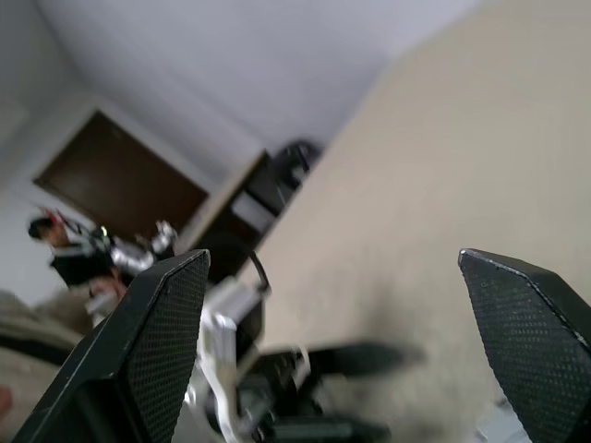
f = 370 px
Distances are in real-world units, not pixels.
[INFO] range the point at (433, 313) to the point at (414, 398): 6.3 cm
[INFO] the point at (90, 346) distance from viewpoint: 6.1 cm
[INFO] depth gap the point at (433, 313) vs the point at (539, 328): 19.6 cm
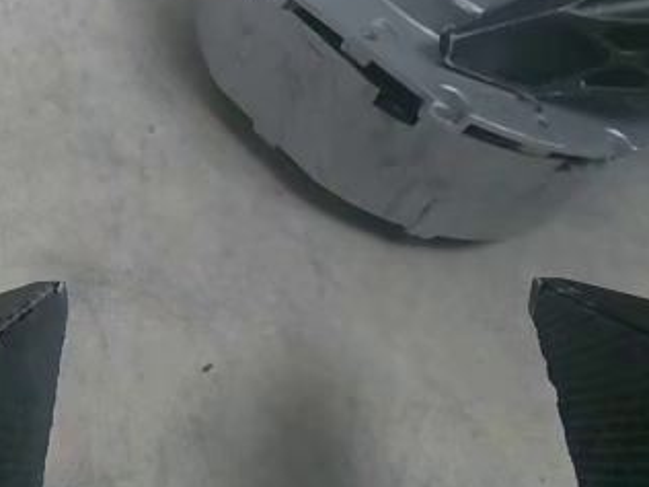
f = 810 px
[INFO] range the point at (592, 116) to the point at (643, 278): 4.3 cm
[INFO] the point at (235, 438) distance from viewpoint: 9.7 cm
